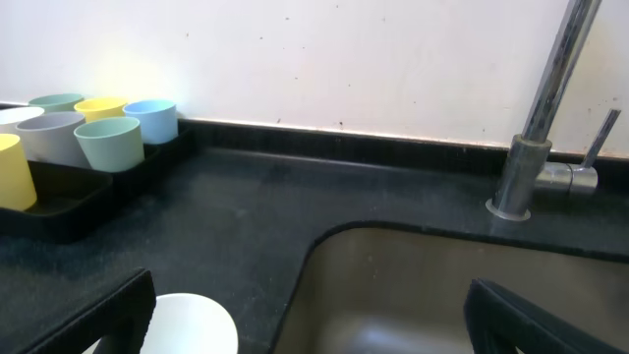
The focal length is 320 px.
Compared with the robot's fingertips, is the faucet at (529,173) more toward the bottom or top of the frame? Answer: The faucet at (529,173) is nearer the top of the frame than the robot's fingertips.
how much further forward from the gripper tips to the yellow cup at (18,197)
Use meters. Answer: It's 0.240 m.
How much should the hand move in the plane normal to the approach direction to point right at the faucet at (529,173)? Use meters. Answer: The sideways and vertical offset from the gripper's axis to the faucet at (529,173) is 0.230 m to the right and 0.085 m down.
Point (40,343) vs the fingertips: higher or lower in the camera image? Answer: Point (40,343) is lower in the camera image.
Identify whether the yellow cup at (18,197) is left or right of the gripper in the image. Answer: It's left for the yellow cup at (18,197).
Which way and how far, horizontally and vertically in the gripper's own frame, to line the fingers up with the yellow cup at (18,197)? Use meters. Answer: You'd move 0.350 m to the left and 0.121 m down.
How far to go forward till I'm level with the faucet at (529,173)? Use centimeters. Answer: The faucet at (529,173) is 24.0 cm ahead.
